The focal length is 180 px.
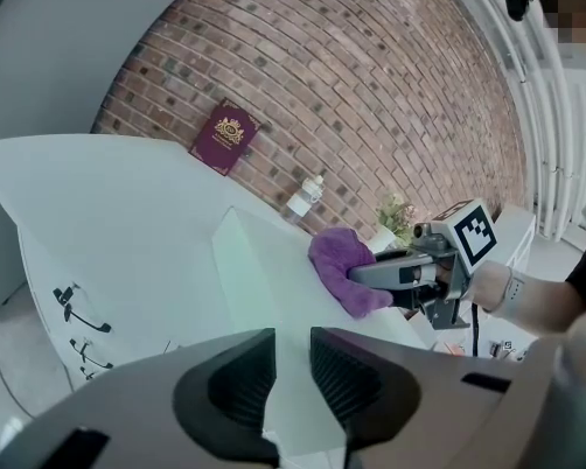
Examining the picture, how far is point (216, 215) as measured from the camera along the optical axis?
12.43 inches

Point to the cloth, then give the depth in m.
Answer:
[344,267], 0.214 m

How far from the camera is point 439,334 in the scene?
872 mm

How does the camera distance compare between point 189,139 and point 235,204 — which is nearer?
point 235,204

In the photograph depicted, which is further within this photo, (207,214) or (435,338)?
(435,338)

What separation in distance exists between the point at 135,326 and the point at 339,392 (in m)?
0.136

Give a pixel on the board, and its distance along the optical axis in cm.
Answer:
(257, 285), 13.7 cm

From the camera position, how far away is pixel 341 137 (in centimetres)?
62.7

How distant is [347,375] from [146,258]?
186 mm

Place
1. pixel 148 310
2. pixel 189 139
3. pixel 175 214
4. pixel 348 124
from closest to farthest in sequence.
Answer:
pixel 148 310 < pixel 175 214 < pixel 189 139 < pixel 348 124

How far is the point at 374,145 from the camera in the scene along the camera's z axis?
25.77 inches

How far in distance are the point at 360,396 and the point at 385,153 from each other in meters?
0.834

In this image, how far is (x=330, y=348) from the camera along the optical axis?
0.082 meters

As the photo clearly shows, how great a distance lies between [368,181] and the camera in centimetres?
71.7

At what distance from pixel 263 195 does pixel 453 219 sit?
61.6cm

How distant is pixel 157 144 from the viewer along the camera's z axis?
394 mm

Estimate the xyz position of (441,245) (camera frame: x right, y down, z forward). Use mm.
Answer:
(171, 11, 167)

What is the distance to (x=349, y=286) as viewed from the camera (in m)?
0.197

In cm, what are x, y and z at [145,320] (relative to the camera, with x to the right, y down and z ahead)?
(-10.8, 6.2, 9.7)
